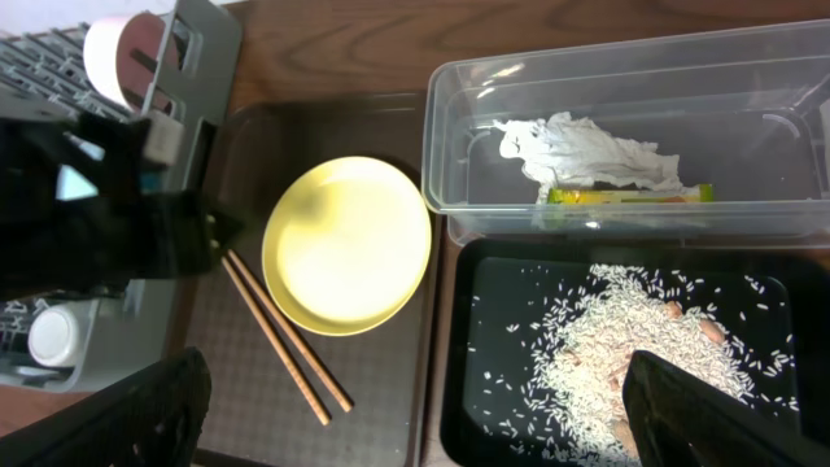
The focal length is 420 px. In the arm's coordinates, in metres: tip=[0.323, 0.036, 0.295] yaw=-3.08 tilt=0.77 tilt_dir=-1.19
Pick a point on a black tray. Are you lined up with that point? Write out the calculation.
Black tray: pixel (490, 280)
Going straight down, the gripper lands at: (510, 367)
Offset right in the image ≈ -0.013 m
Offset up in the image ≈ 0.077 m
Image right, in the arm's axes = (cos(yaw), sin(yaw)) = (cos(-3.08), sin(-3.08)) = (-0.998, -0.062)
Image up, in the arm's axes = (-sin(yaw), cos(yaw)) = (0.062, -0.998)
Move = offset right × image right + offset up × image up = -0.013 × (-0.998, -0.062) + 0.077 × (0.062, -0.998) = (0.018, -0.076) m
Target = tip + move = (0.323, 0.036) + (0.018, -0.076) = (0.341, -0.040) m
Length of the move = √(0.018² + (-0.076)²) = 0.078 m
Lined up (within 0.02 m)? 0.078 ≥ 0.02, so no
